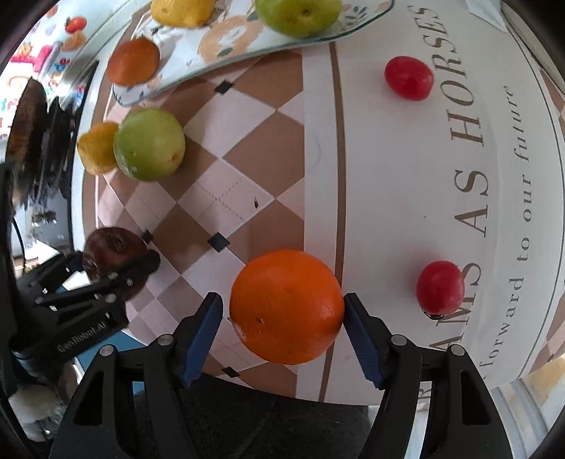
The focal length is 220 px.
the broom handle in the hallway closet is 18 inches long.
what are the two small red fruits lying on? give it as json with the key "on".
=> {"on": "the tablecloth"}
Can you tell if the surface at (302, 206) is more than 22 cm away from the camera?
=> Nope
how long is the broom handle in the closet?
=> the broom handle is 18 inches long.
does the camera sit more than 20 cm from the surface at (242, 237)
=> Nope
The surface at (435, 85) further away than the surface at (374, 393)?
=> Nope
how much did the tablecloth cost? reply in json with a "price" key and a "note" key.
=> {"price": null, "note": "can't tell the price from the photo"}
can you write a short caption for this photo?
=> a robot gripper reaches over a checkered tablecloth scattered with fruit.
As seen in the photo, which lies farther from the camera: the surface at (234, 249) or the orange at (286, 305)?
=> The surface at (234, 249)
